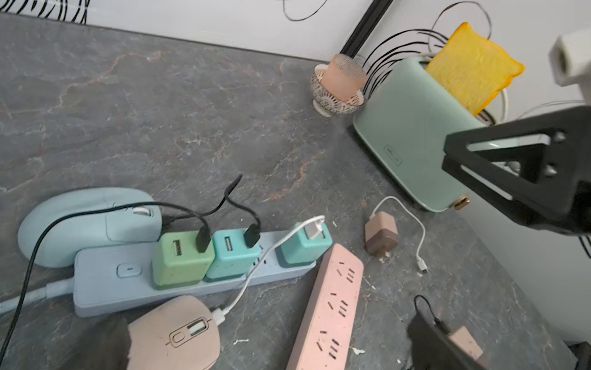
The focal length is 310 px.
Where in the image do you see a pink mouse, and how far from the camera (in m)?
[173,342], 0.228 m

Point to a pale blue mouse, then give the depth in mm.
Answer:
(88, 223), 241 mm

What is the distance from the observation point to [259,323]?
309 mm

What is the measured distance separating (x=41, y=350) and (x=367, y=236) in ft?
1.23

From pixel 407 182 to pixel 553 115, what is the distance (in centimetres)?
35.2

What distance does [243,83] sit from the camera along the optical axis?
532 mm

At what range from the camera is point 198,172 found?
37.2 centimetres

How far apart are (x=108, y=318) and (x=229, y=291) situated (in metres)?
0.11

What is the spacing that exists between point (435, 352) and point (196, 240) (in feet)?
0.61

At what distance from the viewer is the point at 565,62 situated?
0.26m

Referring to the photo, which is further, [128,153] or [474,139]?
[128,153]

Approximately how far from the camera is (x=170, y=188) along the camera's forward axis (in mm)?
338

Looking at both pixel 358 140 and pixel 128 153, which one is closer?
pixel 128 153

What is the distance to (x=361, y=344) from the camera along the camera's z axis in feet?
1.17

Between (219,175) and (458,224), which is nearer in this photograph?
(219,175)

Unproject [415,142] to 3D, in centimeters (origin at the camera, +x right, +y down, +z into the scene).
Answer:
(19.9, -6.9, 53.9)

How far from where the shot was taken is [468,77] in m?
0.50

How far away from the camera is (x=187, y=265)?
23.0cm

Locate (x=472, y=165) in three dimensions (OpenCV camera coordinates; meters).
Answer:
(0.129, -0.014, 0.241)

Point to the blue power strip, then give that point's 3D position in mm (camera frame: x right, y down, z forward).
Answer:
(116, 285), at (-141, 73, 234)
